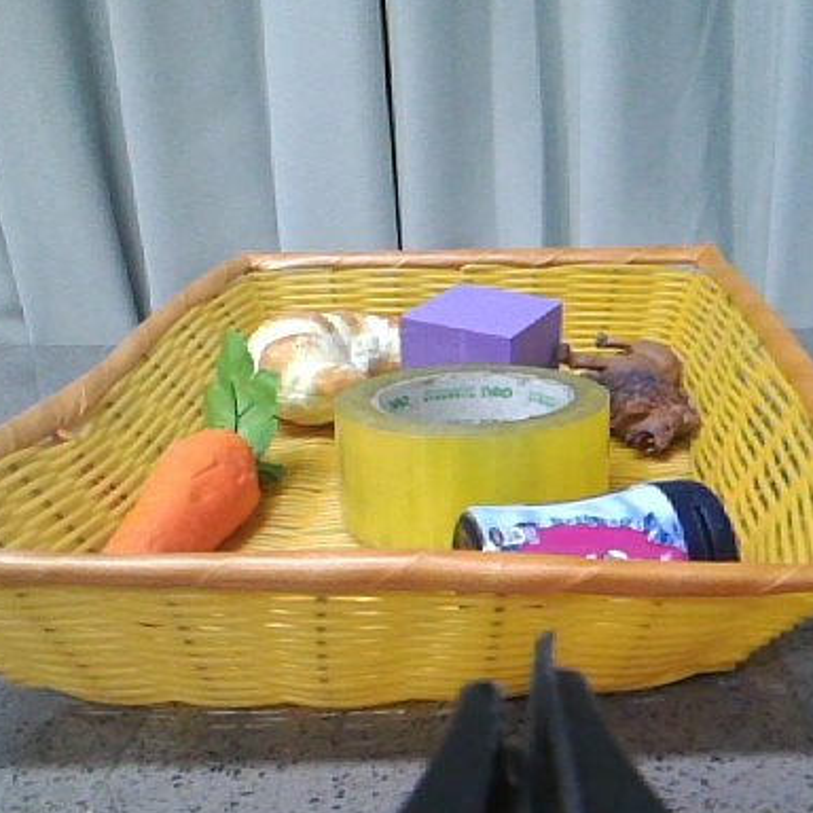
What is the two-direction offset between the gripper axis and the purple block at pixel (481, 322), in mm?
left 17 mm / down 34 mm
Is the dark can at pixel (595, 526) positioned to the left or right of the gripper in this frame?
right
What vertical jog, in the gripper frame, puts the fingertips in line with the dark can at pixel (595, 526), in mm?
down 51 mm
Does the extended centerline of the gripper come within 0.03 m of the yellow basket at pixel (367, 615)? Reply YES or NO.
NO
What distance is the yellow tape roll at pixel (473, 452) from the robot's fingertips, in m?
around 0.257 m
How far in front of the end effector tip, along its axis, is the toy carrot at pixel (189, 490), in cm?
around 26.1 cm
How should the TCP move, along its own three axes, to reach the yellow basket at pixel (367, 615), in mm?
left 39 mm / down 56 mm / forward 138 mm
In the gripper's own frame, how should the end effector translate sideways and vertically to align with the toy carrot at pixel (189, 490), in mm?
left 122 mm / down 71 mm
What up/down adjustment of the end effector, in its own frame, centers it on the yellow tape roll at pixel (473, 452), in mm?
down 52 mm
